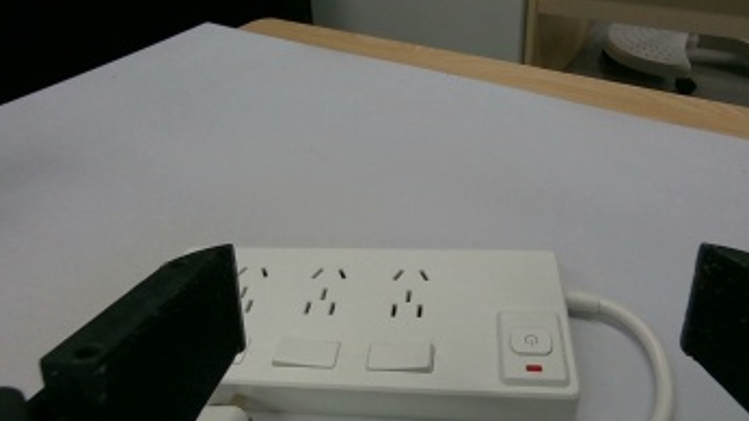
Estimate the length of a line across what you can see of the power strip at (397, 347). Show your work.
True size ≈ 8.5 cm
Edges: (395, 415), (402, 251)
Apparent size = sqrt((402 - 395)^2 + (415 - 251)^2) = 164 px
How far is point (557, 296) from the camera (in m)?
0.23
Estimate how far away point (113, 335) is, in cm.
6.3
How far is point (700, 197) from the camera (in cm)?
30.9
